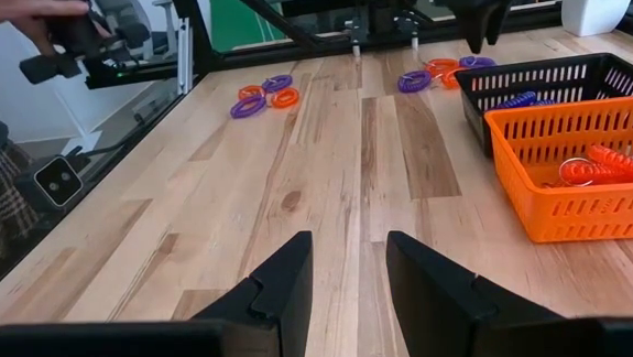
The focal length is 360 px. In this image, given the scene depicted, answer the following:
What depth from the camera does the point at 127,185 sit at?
0.41m

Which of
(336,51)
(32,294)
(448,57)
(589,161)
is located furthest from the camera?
(336,51)

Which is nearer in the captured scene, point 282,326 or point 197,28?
point 282,326

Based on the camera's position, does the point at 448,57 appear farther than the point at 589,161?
Yes

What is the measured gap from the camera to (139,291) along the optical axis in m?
0.28

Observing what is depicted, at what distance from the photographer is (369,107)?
0.48 meters

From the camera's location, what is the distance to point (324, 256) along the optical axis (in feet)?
0.90

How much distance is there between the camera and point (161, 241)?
0.32 meters

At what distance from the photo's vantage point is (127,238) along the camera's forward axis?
335mm

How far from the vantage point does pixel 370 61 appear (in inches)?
24.47

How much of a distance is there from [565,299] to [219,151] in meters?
0.37

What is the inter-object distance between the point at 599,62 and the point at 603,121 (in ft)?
0.37

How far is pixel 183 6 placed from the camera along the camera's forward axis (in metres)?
0.66

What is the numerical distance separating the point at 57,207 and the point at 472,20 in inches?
21.10

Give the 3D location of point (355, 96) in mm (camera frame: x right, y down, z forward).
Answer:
(55, -116, 510)

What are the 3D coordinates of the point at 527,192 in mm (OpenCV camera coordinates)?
(135, 9, 226)

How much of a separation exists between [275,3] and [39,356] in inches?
43.46

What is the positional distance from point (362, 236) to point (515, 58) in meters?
0.42

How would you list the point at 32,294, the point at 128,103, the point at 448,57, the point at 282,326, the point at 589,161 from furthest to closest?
1. the point at 128,103
2. the point at 448,57
3. the point at 32,294
4. the point at 589,161
5. the point at 282,326

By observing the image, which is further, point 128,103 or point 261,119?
point 128,103

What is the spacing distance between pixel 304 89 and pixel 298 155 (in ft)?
0.65

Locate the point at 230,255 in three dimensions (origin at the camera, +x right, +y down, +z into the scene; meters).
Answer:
(-0.070, 0.063, 0.293)

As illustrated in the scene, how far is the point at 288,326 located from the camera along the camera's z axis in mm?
66
